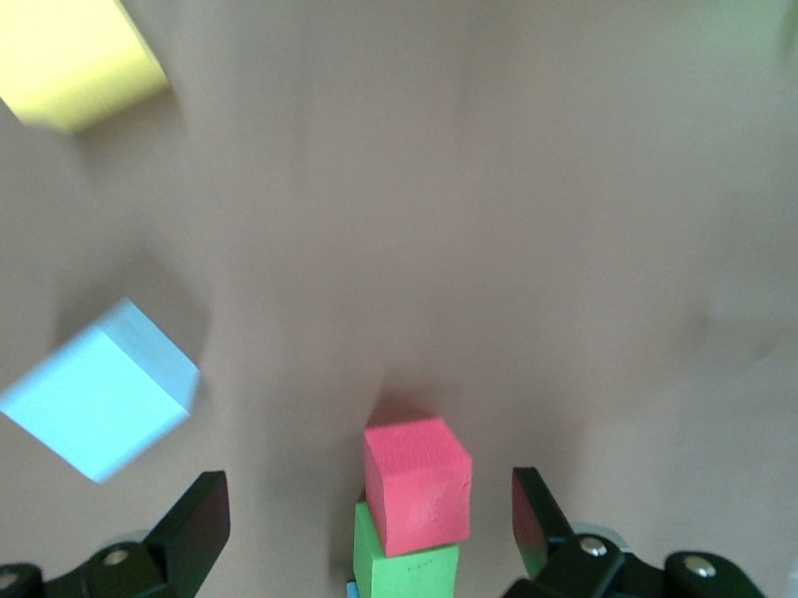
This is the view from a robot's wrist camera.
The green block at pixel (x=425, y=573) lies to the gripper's right.
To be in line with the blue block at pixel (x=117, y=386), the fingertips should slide 13 cm left.
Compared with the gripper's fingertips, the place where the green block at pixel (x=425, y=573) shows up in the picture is lower.
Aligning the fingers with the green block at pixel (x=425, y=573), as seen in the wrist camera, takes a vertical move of 14 cm down.
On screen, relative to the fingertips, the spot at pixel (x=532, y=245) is higher.
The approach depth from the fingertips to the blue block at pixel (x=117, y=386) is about 8 cm.
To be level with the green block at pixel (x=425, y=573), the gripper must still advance 14 cm.
